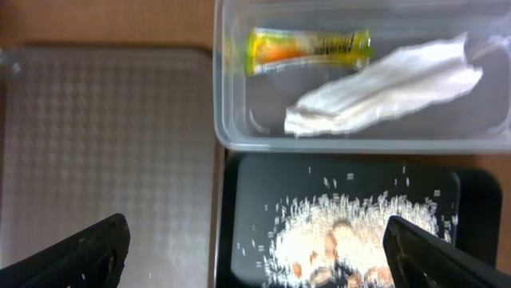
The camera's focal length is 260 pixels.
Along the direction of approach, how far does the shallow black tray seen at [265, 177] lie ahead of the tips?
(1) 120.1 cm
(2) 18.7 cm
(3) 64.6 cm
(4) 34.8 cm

(2) 18.7 cm

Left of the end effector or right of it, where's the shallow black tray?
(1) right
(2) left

(1) right

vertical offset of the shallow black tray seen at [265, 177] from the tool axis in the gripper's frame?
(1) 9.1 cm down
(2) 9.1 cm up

(1) 9.1 cm down

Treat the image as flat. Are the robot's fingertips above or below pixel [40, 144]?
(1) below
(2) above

(1) below

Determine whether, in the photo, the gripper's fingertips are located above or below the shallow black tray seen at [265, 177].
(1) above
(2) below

(2) below

